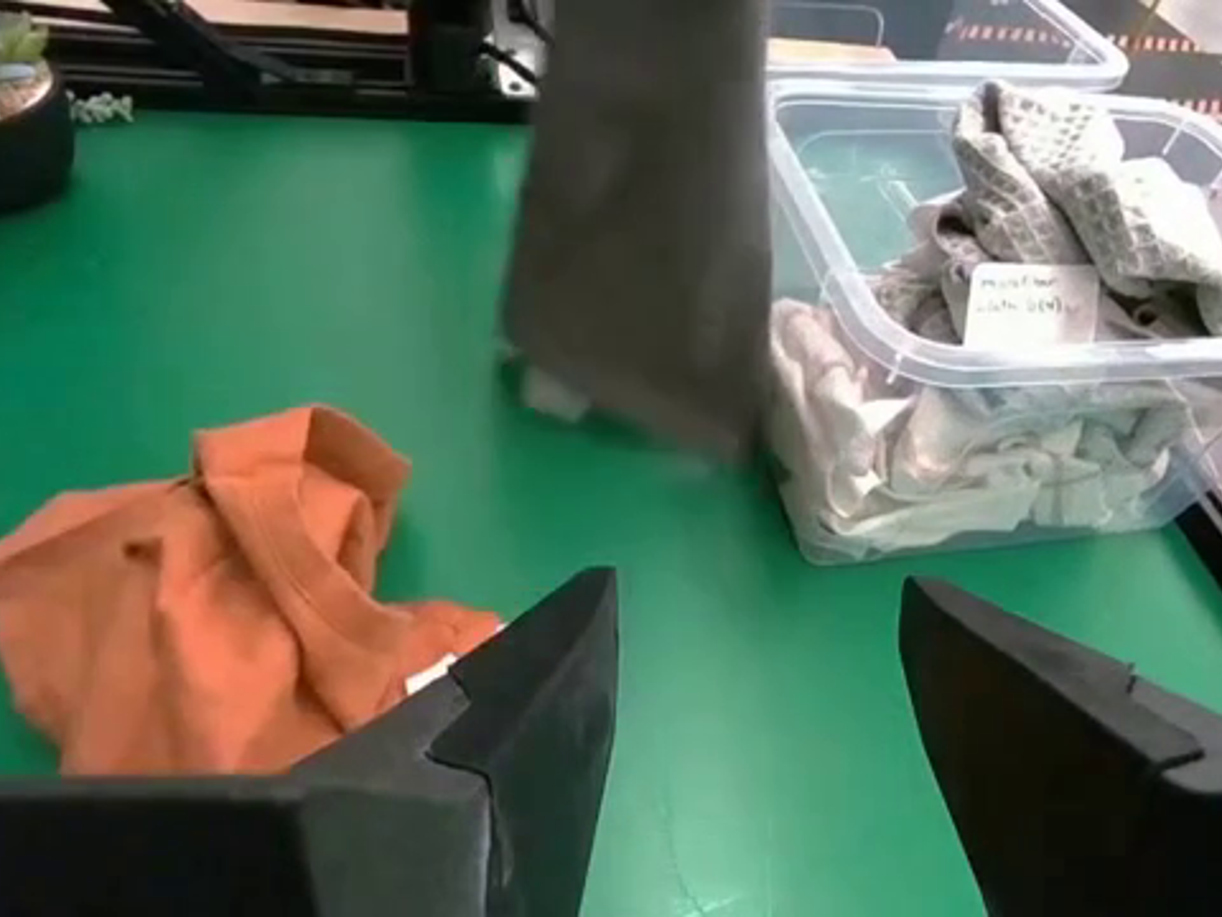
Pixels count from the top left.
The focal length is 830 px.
Input: To hide the tag @ [1029, 309], which half of the photo should you cover, the right or left?
Output: right
Input: Which side edge of the image, left or right, would the tag @ [1029, 309] reach first if pushed sideways along the shortest route out?
Output: right
